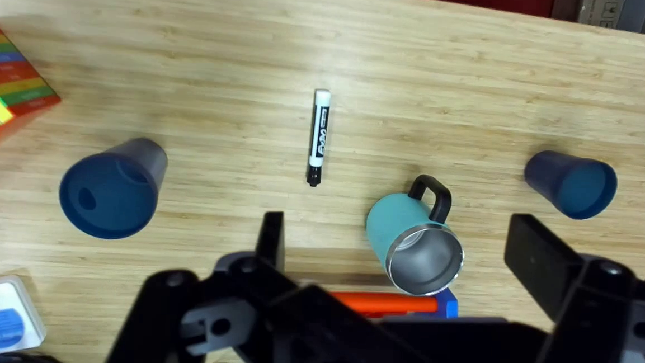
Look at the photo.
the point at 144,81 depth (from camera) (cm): 46.8
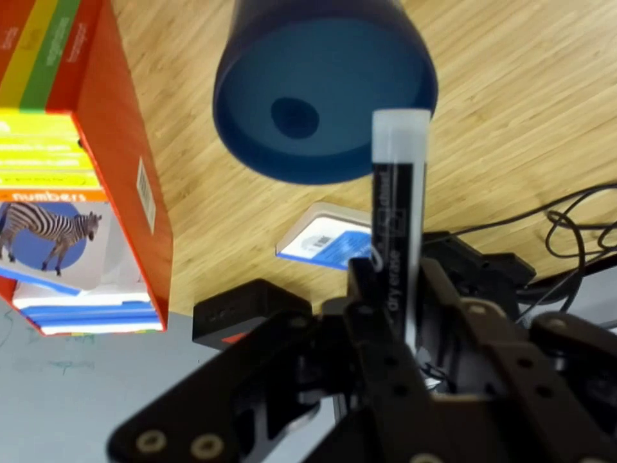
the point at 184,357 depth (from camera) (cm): 129.0
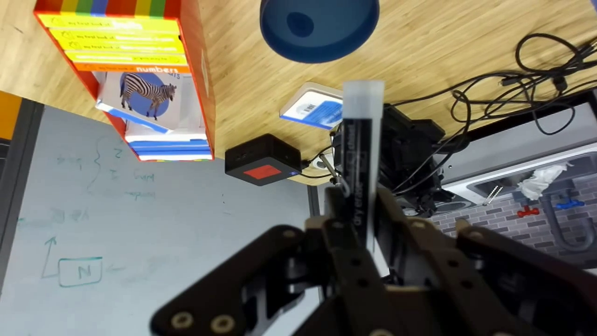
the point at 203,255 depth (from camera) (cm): 129.8
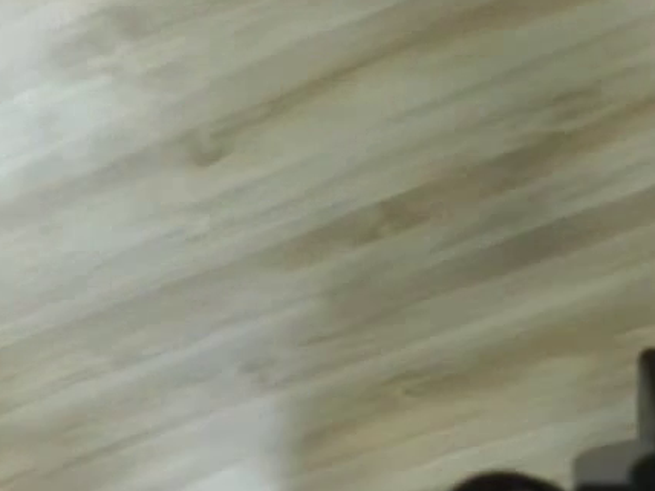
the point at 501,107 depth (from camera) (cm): 21.6
